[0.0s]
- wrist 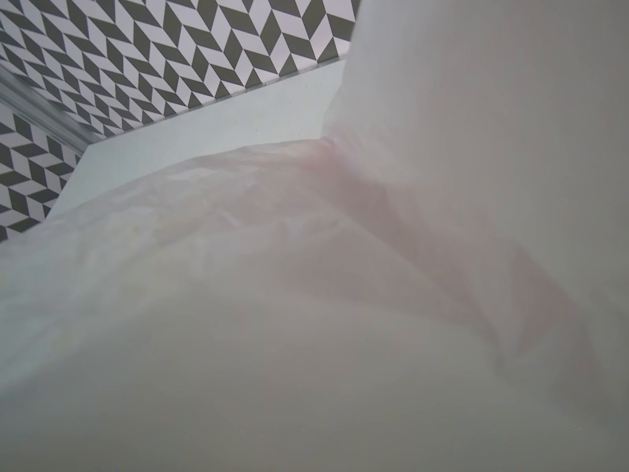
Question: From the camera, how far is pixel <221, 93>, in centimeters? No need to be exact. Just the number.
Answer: 33

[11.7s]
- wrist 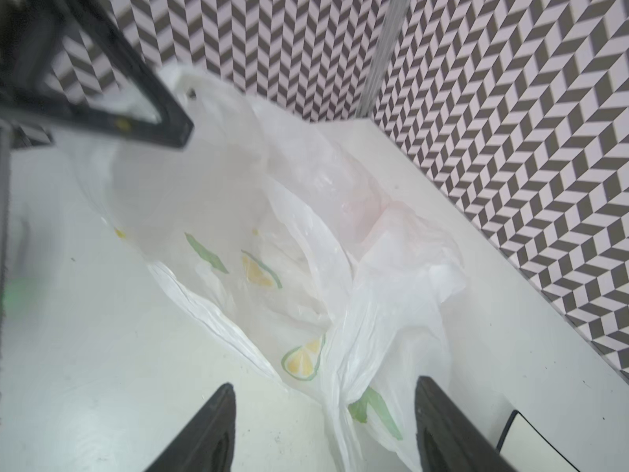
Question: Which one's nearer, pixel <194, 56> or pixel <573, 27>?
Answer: pixel <573, 27>

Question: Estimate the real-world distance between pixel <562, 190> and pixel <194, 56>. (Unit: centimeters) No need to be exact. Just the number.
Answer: 63

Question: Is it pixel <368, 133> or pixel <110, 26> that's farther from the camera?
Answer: pixel <368, 133>

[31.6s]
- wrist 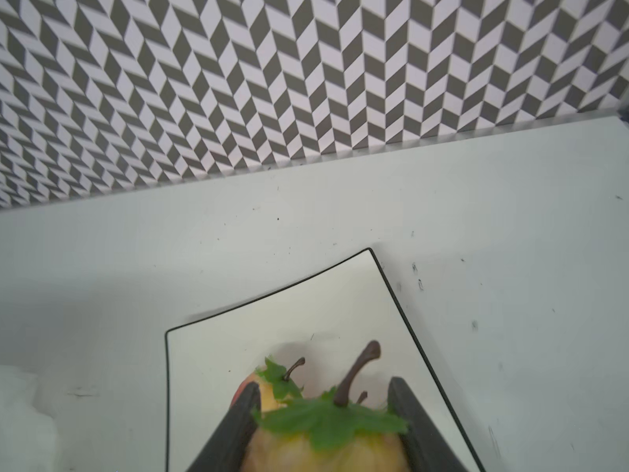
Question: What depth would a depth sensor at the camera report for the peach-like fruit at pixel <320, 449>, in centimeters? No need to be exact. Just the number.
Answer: 7

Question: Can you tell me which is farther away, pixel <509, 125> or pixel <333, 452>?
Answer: pixel <509, 125>

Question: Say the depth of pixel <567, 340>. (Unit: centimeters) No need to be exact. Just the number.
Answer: 20

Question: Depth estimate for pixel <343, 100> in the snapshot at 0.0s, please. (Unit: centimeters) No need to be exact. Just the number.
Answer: 23

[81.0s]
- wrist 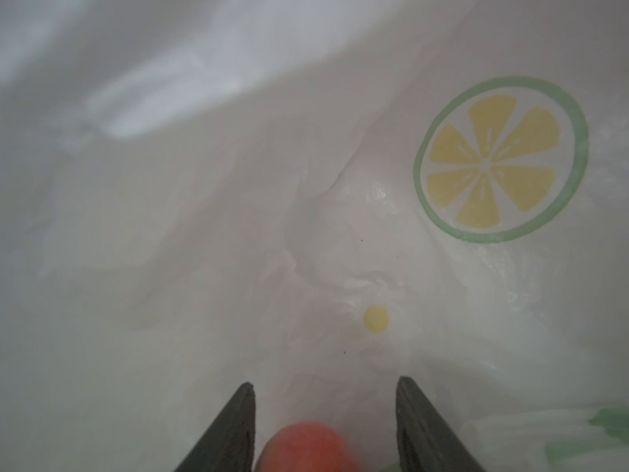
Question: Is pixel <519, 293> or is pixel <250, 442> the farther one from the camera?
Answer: pixel <519, 293>

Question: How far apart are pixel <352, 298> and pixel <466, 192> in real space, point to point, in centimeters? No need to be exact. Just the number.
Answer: 8

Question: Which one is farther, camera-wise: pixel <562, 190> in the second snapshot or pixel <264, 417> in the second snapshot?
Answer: pixel <562, 190> in the second snapshot

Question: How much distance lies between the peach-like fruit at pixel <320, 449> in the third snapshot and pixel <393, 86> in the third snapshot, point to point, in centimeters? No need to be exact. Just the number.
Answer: 35

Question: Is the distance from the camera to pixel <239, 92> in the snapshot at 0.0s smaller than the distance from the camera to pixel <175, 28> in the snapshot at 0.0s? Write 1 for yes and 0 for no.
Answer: 0

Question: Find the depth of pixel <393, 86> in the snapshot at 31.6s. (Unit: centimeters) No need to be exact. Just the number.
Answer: 32

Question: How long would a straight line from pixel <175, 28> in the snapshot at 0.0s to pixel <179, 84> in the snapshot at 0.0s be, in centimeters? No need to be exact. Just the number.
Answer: 7

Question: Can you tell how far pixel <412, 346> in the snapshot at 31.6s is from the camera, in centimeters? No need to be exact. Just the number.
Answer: 22

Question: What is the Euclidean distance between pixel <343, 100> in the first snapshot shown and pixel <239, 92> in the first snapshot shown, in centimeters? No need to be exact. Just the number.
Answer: 15

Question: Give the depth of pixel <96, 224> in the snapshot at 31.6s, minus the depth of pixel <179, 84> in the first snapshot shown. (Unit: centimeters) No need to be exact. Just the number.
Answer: 7

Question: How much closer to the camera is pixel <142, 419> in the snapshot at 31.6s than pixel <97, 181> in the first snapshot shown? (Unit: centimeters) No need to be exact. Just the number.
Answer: 15

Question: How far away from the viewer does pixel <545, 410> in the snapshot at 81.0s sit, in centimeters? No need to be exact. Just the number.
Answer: 10

